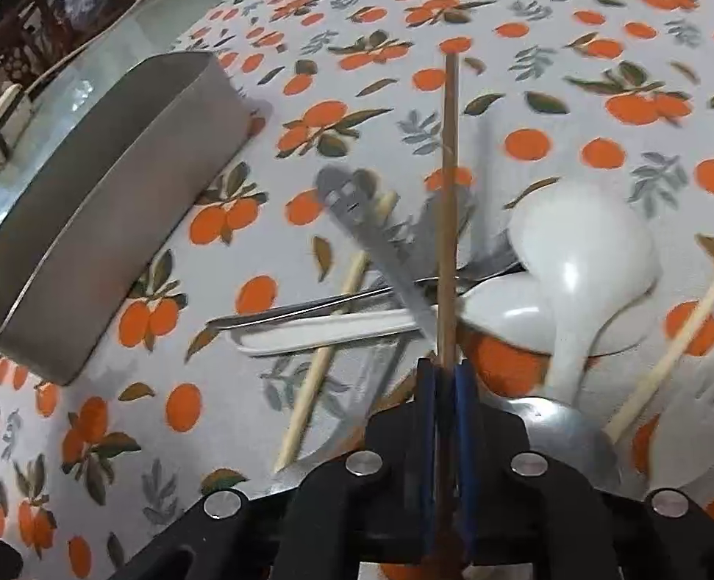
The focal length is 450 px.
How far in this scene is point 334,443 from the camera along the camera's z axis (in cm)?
14.7

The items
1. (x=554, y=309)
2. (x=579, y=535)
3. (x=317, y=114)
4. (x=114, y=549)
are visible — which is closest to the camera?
(x=579, y=535)

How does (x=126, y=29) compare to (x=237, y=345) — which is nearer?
(x=237, y=345)

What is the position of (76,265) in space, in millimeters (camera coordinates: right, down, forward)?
(-144, -10, 198)

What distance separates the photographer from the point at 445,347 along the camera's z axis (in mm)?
124

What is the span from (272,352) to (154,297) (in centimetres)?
8.8

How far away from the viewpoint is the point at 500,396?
133 mm

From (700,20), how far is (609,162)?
0.169 metres

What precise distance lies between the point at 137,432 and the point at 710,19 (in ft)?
1.340

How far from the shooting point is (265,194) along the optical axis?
0.746 feet

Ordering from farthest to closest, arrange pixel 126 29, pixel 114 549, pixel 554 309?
pixel 126 29 > pixel 114 549 > pixel 554 309

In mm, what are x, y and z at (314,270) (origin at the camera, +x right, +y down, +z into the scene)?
(-18, -8, 189)

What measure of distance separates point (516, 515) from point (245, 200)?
20.2cm

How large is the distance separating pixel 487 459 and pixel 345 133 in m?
0.191

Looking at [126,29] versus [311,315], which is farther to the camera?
[126,29]

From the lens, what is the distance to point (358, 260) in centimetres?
18.2

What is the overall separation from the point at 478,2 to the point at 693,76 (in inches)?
6.45

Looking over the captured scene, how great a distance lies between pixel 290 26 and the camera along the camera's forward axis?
0.344 metres

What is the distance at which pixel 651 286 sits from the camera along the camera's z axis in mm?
133

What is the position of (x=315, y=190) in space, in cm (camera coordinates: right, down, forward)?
(-2.1, -4.7, 21.5)

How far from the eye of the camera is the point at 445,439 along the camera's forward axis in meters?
0.109

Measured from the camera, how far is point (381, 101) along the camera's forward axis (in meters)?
0.236
